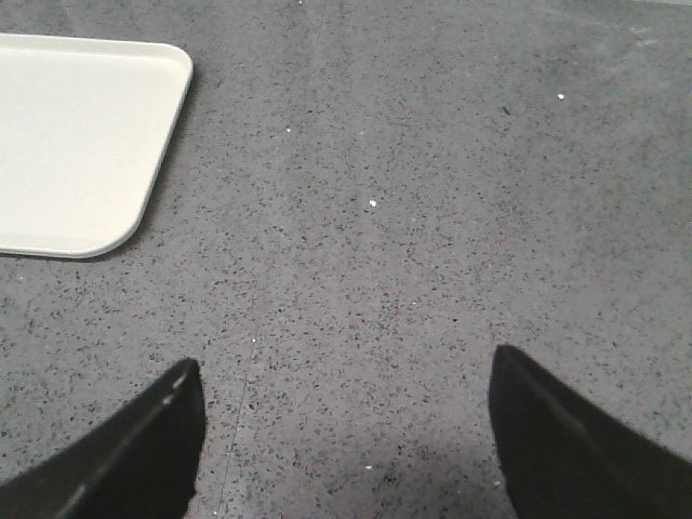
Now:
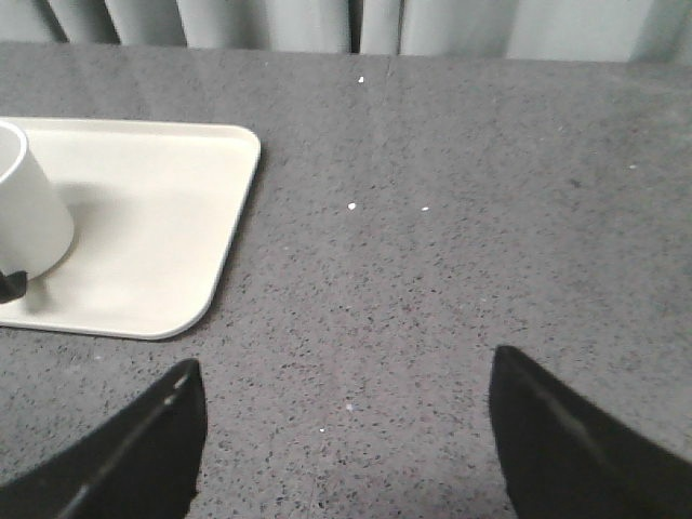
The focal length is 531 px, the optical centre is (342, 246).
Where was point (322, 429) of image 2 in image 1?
[254, 339]
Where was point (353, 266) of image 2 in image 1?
[287, 188]
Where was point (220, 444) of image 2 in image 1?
[151, 356]
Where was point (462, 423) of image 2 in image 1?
[387, 328]
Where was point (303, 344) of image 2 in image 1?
[236, 262]
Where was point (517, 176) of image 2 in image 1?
[451, 103]
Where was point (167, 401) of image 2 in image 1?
on the gripper
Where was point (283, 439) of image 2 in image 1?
[215, 349]
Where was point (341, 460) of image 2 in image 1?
[271, 366]
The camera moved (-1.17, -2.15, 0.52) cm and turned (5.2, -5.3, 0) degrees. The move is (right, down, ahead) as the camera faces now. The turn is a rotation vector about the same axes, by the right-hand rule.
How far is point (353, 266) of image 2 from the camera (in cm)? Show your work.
Same point in image 1: (287, 188)
Lens distortion: small
With the camera's turn undone = (287, 188) rotated by (-5.2, 5.3, 0) degrees = (337, 237)
Shift in y = 237 − 266 = -29 px
Pixels from centre = 237 − 246 = -9 px
Depth = (focal length × move down − pixels from centre × move ahead) / shift = (531 × (-2.15) − (-9) × 0.52) / (-29) = (-1141.65 − (-4.68)) / (-29) = -1136.97 / (-29) = 39.2 cm
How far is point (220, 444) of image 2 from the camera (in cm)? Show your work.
Same point in image 1: (151, 356)
Lens distortion: small
With the camera's turn undone = (151, 356) rotated by (-5.2, 5.3, 0) degrees = (201, 403)
Shift in y = 403 − 444 = -41 px
Pixels from centre = 403 − 246 = 157 px
Depth = (focal length × move down − pixels from centre × move ahead) / shift = (531 × (-2.15) − 157 × 0.52) / (-41) = (-1141.65 − 81.64) / (-41) = -1223.29 / (-41) = 29.8 cm
